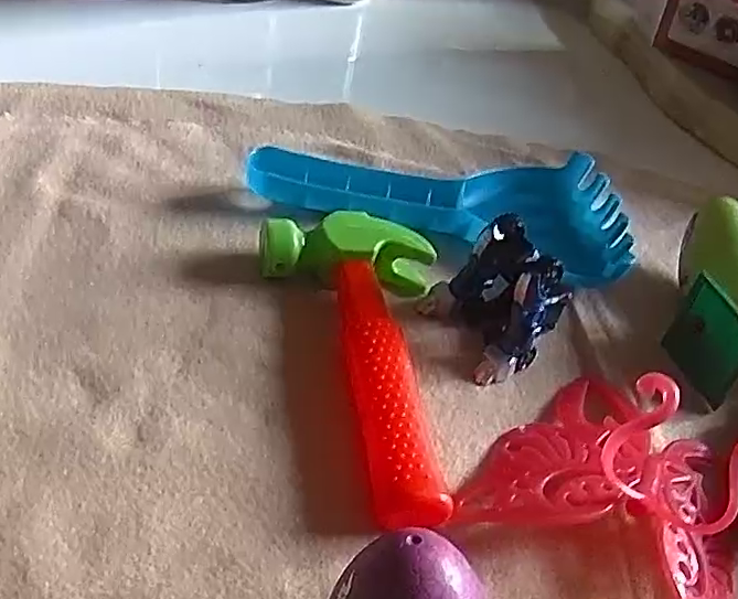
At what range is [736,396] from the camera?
0.374m

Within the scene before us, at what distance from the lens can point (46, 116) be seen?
1.377ft

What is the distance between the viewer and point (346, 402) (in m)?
0.312

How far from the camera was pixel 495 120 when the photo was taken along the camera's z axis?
0.513 meters

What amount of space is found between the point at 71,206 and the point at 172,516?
17.4cm

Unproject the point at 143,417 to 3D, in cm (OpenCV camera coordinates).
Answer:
(-8.1, 4.2, 28.6)

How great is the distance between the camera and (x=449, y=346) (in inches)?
13.72

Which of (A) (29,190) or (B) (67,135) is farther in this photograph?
(B) (67,135)

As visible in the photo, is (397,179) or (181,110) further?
(181,110)

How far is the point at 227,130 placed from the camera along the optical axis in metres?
0.438

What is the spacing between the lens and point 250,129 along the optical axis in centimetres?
44.0

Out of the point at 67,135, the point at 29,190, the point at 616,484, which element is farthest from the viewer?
the point at 67,135

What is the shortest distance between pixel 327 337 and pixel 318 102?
0.658 ft

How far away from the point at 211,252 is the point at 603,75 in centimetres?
40.1

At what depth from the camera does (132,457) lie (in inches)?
10.75

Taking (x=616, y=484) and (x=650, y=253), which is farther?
(x=650, y=253)

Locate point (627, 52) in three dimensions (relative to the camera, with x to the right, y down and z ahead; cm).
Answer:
(22.1, -21.1, 64.2)

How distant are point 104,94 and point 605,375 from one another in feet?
1.007

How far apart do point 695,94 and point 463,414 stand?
384mm

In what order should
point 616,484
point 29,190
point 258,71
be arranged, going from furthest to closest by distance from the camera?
point 258,71 → point 29,190 → point 616,484

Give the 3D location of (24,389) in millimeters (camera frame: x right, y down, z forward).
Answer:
(-126, 31, 283)

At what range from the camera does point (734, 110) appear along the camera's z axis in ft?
1.829

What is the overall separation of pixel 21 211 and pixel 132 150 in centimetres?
7.2
